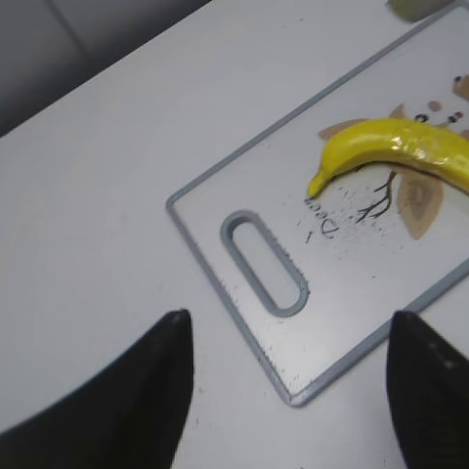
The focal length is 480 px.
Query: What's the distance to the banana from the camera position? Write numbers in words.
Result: thirty-nine centimetres
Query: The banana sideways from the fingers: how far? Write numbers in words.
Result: twelve centimetres right
